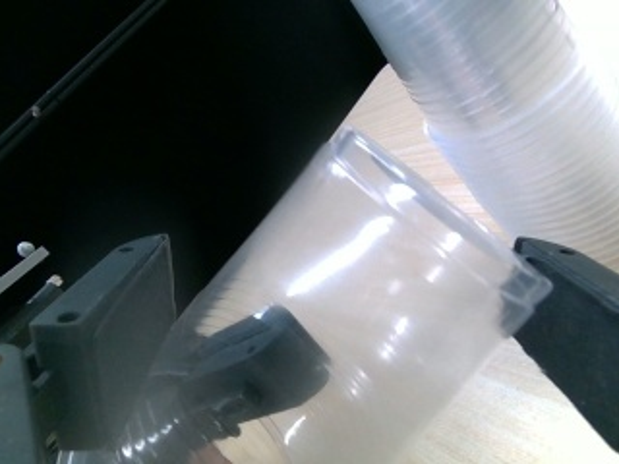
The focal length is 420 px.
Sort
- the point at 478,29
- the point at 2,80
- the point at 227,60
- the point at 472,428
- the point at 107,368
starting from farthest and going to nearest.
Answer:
the point at 227,60
the point at 2,80
the point at 472,428
the point at 478,29
the point at 107,368

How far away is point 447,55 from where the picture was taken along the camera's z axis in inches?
5.89

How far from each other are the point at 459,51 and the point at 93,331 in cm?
14.3

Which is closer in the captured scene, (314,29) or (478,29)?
(478,29)

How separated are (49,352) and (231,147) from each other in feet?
4.212

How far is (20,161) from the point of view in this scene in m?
1.023

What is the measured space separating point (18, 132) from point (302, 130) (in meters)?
0.806

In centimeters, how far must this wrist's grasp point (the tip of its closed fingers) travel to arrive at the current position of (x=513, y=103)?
9.3

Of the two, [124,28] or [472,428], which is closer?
[472,428]

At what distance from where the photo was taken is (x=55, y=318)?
0.063 meters

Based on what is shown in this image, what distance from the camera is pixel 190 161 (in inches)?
48.90

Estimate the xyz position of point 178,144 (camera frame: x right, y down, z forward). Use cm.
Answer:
(-38.4, -25.9, 122.6)

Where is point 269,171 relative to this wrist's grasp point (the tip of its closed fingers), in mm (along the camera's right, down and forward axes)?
(-135, -204, 1249)

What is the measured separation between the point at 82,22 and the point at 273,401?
129.9 centimetres

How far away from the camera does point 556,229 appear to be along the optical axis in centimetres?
18.3

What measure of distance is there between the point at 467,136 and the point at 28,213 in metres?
1.162

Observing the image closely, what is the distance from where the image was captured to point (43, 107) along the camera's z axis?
3.436ft

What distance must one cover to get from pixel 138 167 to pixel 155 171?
0.048m

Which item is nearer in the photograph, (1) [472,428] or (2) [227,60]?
(1) [472,428]

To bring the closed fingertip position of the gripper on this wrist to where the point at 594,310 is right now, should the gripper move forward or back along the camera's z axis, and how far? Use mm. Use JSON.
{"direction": "back", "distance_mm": 40}

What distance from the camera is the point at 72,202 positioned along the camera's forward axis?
109.4 centimetres

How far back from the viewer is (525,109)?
0.151 m

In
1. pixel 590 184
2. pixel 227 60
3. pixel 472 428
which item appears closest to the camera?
pixel 590 184

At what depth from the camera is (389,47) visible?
0.166 meters

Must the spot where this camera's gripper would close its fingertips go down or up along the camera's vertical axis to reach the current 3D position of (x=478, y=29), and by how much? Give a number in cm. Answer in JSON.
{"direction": "up", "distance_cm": 7.4}

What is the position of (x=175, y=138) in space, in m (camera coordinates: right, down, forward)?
(-0.394, -0.275, 1.221)

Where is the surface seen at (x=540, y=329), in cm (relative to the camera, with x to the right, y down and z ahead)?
(4.8, 2.0, 8.8)
